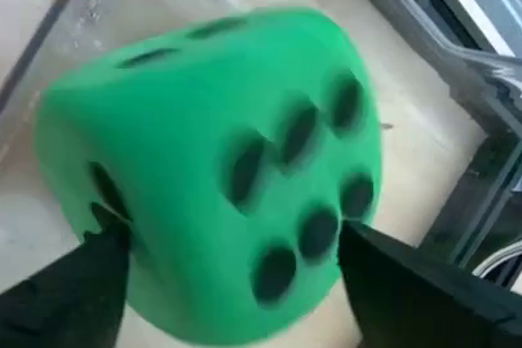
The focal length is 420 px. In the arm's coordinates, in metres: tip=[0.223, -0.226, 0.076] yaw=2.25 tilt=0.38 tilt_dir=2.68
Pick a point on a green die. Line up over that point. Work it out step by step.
Green die: at (212, 229)
Going straight down, the gripper lands at: (244, 246)
Error right in the image: about -0.014 m
Error up in the image: about 0.010 m
Image right, in the arm's axes = (cos(yaw), sin(yaw)) = (cos(2.25), sin(2.25)) = (-0.628, 0.778)
Image up, in the arm's axes = (-sin(yaw), cos(yaw)) = (-0.778, -0.628)
Move = error right * image right + error up * image up = -0.014 * (-0.628, 0.778) + 0.010 * (-0.778, -0.628) = (0.001, -0.017) m
Goal = tip + move = (0.223, -0.226) + (0.001, -0.017) = (0.224, -0.243) m
Distance to move = sqrt(0.001^2 + (-0.017)^2) = 0.017 m
Already lined up (within 0.02 m)? 0.017 < 0.02, so yes
